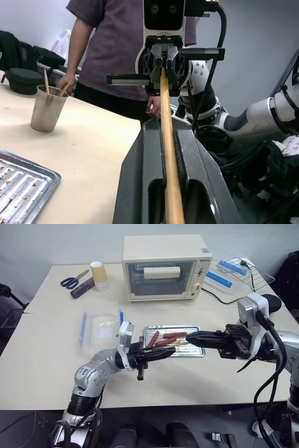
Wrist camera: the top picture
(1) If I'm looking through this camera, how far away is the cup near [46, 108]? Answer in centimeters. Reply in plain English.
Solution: The distance from the camera to the cup near [46, 108] is 38.7 centimeters.
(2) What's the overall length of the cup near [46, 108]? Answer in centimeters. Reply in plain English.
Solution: A ruler laid along the cup near [46, 108] would read about 10.2 centimeters.
